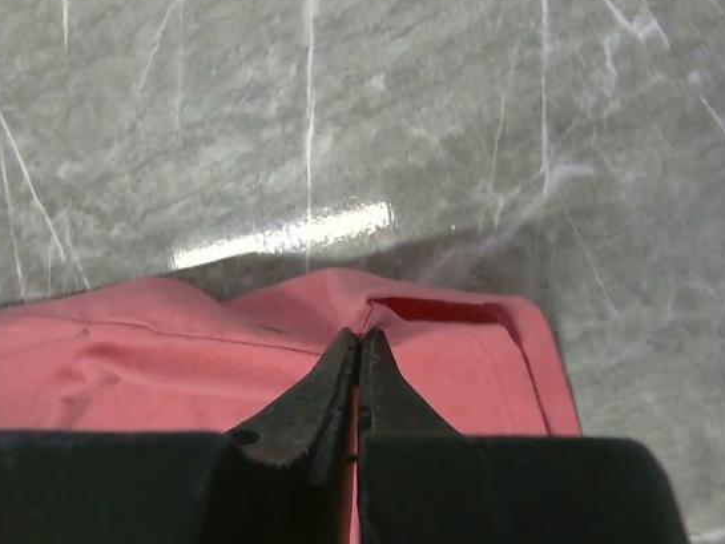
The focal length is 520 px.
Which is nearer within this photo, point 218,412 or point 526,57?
point 526,57

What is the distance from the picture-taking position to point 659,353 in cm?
24.0

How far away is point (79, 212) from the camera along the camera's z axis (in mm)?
316

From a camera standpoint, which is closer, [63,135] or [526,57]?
[526,57]

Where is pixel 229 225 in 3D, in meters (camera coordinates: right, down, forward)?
(-0.073, -0.026, 0.290)

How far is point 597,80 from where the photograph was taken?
229mm

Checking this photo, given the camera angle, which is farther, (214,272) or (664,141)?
(214,272)

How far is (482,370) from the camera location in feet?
0.91

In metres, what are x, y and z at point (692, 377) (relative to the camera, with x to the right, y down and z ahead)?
(0.154, 0.049, 0.238)

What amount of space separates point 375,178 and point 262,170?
62mm

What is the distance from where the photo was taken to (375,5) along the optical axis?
0.25m

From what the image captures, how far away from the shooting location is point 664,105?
224 mm

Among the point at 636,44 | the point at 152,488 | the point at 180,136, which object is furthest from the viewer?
the point at 180,136

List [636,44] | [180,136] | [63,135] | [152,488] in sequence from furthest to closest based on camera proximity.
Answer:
1. [63,135]
2. [180,136]
3. [636,44]
4. [152,488]

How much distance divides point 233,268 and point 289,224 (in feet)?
0.14

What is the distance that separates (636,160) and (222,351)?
0.23m

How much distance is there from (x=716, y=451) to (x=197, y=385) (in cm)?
26.9

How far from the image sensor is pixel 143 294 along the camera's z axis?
0.30m

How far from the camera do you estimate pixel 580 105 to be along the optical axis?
0.764 ft

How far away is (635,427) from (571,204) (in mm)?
113

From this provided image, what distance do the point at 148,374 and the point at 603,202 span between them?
0.852 ft

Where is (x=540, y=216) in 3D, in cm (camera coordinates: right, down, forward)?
(8.4, -2.6, 24.5)

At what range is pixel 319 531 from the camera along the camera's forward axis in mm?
60
